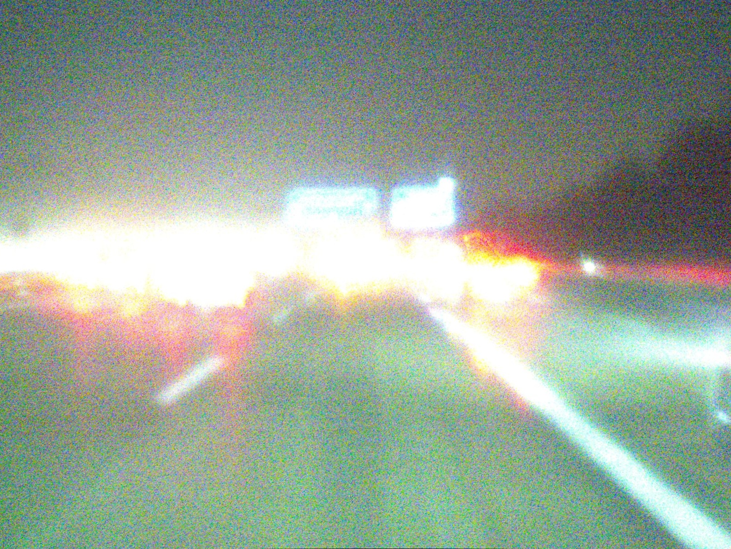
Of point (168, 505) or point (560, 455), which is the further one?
point (560, 455)

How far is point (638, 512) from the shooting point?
907cm

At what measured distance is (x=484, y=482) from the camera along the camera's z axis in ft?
33.5

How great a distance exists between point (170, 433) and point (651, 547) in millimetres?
5656

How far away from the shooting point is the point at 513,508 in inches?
366

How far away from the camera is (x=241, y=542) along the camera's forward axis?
26.6 feet

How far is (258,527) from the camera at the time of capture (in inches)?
337

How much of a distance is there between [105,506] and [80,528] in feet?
2.41

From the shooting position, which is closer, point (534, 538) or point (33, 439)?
point (534, 538)

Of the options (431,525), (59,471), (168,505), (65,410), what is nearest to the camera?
(431,525)

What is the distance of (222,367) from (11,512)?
1116 cm

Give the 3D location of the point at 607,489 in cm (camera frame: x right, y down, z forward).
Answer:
(151, 133, 974)

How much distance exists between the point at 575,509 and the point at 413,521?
106cm

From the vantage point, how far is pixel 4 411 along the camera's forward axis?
552 inches

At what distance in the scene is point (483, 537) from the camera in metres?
8.23

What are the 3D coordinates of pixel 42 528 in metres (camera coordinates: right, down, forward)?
(-1.76, 1.37, 8.55)

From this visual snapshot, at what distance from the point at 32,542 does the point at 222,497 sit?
1.84m

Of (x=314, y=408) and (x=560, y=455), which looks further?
(x=314, y=408)

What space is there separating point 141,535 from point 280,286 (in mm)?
24437

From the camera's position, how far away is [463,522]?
875cm

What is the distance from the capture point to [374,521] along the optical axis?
864cm

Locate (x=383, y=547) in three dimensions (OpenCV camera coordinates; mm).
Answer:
(92, 1369, 7913)

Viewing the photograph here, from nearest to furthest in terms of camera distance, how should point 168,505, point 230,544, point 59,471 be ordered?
point 230,544 < point 168,505 < point 59,471
